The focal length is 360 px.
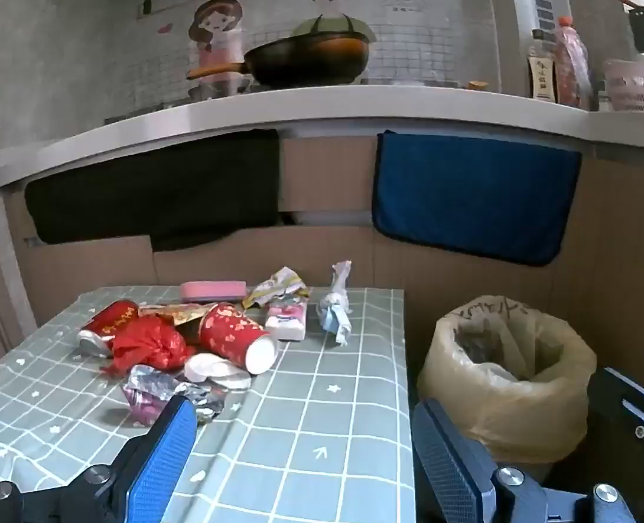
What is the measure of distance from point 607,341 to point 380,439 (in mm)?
464

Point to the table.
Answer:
[290, 471]

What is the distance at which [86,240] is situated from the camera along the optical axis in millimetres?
691

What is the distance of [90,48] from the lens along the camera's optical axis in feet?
3.095

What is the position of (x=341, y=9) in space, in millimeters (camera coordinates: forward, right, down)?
(957, 71, -809)

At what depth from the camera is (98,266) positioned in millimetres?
708

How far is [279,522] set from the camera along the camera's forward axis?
0.213m

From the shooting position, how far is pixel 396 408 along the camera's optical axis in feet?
1.143

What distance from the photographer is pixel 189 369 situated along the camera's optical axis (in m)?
0.367

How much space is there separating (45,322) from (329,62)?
997mm

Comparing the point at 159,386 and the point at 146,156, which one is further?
the point at 146,156

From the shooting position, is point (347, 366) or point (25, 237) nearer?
point (347, 366)

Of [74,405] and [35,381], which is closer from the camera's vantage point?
[74,405]

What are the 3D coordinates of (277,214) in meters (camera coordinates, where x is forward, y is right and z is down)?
(0.630, -0.076, -0.083)

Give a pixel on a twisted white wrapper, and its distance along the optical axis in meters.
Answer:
(337, 311), 0.474 meters

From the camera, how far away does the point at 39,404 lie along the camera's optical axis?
31.6 centimetres

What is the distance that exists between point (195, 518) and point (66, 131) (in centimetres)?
119.2

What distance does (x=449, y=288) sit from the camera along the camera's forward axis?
2.073 ft

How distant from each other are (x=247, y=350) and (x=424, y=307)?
15.19 inches
